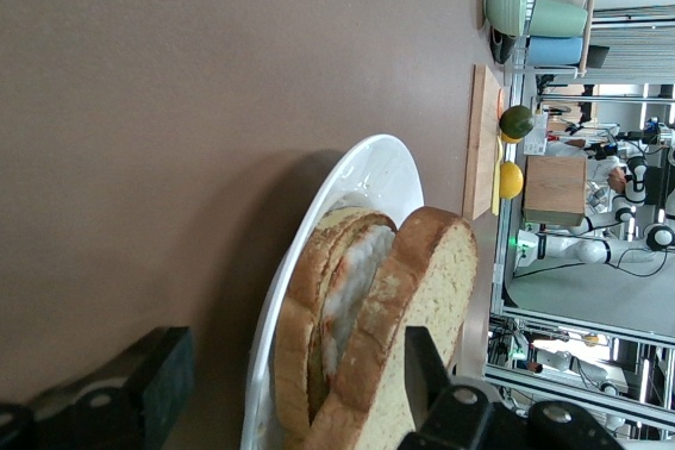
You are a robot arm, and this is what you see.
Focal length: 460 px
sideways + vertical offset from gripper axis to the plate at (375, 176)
Move the gripper 37 mm to the right and 50 mm up.
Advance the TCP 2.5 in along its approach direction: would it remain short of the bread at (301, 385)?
no
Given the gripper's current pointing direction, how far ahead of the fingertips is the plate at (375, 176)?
It's 97 mm.
